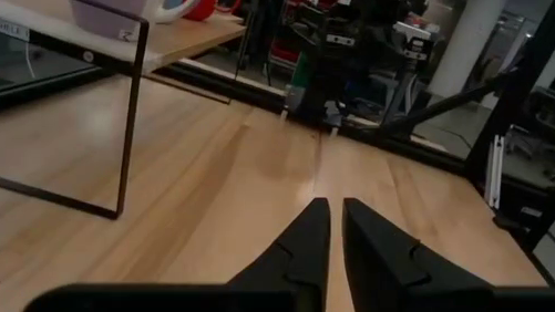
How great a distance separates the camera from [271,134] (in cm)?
58.8

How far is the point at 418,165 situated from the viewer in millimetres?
660

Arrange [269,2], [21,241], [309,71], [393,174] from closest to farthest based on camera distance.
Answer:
[21,241] < [393,174] < [309,71] < [269,2]

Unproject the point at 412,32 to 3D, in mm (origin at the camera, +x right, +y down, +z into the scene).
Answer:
(206, -189, 529)

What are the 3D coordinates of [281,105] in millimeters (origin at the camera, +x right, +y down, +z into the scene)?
(10, -99, 710)

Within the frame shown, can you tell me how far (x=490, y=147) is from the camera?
2.207 feet

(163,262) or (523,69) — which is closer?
(163,262)

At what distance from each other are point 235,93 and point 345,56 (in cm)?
23.5

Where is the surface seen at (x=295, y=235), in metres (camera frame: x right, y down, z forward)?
(0.004, 0.017, 0.078)

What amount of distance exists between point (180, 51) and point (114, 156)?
141 millimetres

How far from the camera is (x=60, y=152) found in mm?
391

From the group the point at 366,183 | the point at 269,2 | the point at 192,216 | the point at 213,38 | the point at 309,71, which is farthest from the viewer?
the point at 269,2

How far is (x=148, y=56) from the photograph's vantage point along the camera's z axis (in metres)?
0.305

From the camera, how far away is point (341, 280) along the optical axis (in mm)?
334

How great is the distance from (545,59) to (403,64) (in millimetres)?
311

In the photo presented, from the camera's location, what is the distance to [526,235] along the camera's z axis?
52.6 centimetres

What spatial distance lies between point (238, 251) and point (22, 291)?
0.155 metres

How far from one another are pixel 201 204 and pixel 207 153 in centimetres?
11.2

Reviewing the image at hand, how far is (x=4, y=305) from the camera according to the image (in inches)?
9.28

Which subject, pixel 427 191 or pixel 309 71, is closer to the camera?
pixel 427 191

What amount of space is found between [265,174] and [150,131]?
16.1 cm

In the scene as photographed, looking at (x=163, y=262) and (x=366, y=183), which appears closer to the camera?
(x=163, y=262)

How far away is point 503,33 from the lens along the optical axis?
3887mm
